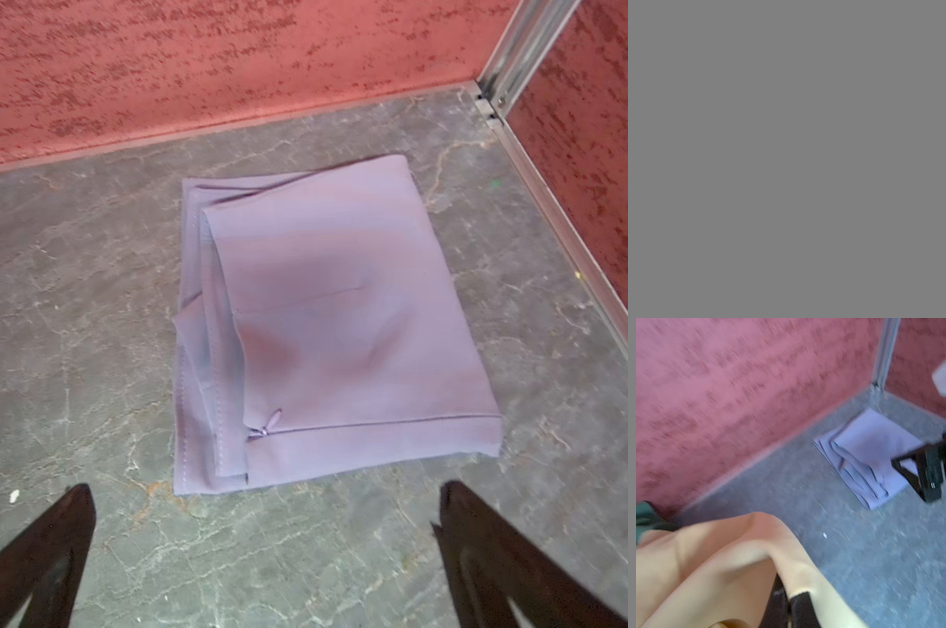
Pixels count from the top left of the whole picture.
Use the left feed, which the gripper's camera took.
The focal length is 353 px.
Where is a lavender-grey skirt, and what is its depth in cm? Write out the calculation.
Location: (334, 326)
Endpoints: (305, 172), (339, 472)
Size in pixels = √((339 − 305)² + (472 − 172)²) = 302 px
Real size ≈ 21.5 cm
Distance from the camera = focal length × real size ÷ size in pixels = 353 × 21.5 ÷ 302 = 25.1 cm
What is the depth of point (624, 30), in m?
0.291
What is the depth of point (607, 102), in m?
0.314
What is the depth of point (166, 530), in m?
0.229
